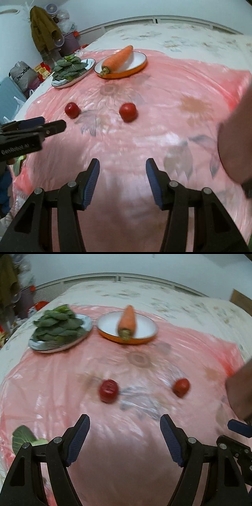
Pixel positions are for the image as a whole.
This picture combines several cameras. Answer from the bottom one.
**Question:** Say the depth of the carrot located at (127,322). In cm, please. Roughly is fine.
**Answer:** 25 centimetres

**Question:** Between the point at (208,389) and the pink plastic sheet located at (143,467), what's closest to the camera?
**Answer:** The pink plastic sheet located at (143,467)

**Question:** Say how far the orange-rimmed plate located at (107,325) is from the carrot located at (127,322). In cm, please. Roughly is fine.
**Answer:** 8 centimetres

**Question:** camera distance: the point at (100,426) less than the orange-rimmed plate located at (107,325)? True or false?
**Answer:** True

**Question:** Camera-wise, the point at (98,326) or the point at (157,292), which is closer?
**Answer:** The point at (98,326)

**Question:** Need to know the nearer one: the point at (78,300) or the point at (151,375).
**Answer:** The point at (151,375)

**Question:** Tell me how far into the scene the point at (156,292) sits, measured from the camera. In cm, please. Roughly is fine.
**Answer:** 69 centimetres

